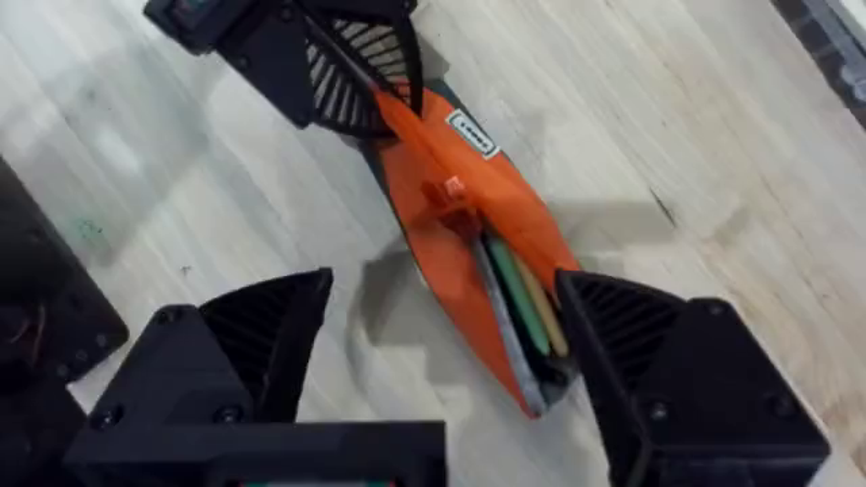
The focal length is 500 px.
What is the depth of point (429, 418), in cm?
37.1
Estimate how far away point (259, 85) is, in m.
0.231
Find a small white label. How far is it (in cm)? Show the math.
Position in the image: (458, 119)
Endpoints: (451, 113), (494, 156)
Apparent size = √((494 − 451)² + (156 − 113)²) = 61 px
Real size ≈ 3.8 cm
Distance from the camera = focal length × real size / apparent size = 500 × 3.8 / 61 = 31.1 cm
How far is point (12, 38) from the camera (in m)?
0.381
